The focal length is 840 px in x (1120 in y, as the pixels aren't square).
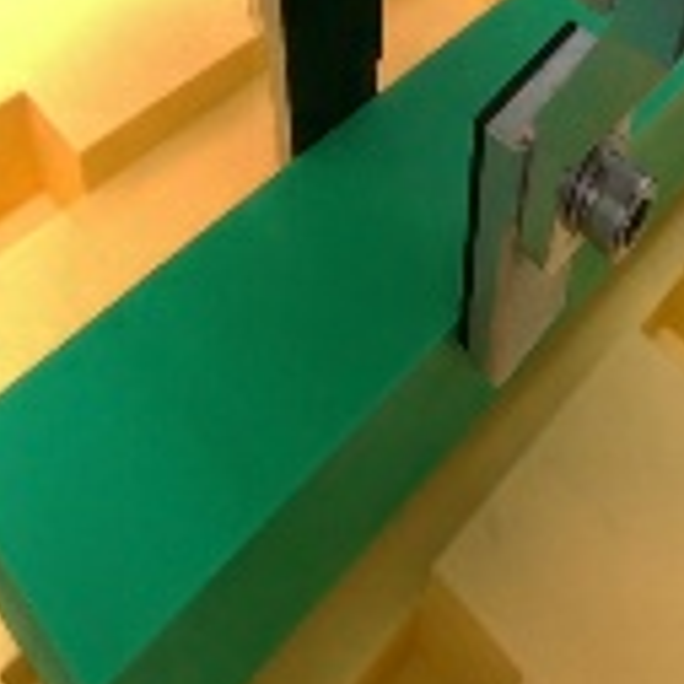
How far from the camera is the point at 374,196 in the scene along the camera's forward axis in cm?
14.2

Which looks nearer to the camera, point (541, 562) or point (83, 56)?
point (541, 562)

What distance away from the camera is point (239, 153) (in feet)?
0.732

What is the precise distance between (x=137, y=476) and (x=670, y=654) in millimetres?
100

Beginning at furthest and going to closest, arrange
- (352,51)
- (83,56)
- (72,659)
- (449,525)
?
(83,56), (449,525), (352,51), (72,659)

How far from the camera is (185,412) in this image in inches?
4.69

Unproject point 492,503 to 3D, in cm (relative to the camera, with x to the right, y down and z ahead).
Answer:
(3.0, 2.4, 16.5)

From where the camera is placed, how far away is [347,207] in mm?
141

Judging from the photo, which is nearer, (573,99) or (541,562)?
(573,99)

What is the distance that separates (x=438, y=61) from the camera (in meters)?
0.161

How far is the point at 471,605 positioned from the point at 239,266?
0.210ft

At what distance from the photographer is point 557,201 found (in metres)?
0.116

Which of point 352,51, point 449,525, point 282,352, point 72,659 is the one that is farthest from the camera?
point 449,525

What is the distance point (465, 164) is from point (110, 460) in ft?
0.235

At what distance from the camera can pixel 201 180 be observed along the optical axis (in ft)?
0.711

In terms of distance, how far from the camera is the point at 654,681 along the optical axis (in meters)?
0.148

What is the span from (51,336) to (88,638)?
9.6 centimetres

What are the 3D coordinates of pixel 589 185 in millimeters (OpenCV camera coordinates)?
(34, -16, 114)

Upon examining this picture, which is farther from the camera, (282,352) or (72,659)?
(282,352)

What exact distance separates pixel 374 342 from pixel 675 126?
91mm

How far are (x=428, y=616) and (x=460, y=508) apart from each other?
1.9 centimetres

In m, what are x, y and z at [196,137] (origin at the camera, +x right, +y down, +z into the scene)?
(-0.038, -0.040, 0.225)

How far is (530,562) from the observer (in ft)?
0.521
